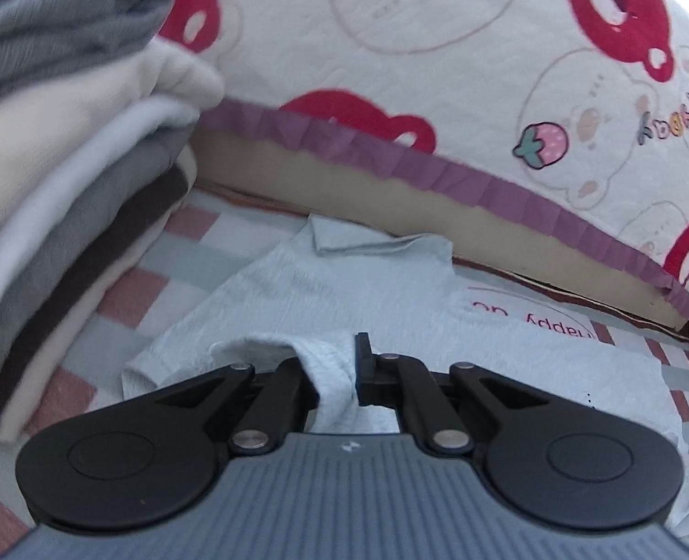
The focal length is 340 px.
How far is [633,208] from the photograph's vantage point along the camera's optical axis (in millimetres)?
371

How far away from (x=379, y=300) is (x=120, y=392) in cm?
24.7

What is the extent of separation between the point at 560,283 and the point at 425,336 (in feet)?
0.95

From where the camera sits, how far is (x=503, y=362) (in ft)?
1.01

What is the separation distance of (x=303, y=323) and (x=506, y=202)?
0.29 meters

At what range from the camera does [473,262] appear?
44.0 cm

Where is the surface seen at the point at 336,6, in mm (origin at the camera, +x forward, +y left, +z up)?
(281, 9, 292)

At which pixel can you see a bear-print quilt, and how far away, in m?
(436,46), 0.299 m

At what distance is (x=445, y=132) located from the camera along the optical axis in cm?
35.1

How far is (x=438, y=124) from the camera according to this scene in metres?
0.35

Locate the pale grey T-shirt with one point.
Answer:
[390,307]

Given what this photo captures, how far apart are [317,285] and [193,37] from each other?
322 mm

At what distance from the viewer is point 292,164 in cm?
38.1

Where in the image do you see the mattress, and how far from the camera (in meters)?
(344, 193), 0.398 meters

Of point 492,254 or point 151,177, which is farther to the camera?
point 492,254

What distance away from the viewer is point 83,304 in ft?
0.70

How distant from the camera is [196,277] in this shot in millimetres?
306

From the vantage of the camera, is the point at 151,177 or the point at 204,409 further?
the point at 151,177

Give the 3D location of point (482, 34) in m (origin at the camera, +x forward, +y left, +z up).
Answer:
(0.286, -0.152, 0.271)

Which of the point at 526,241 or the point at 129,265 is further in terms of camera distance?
the point at 526,241
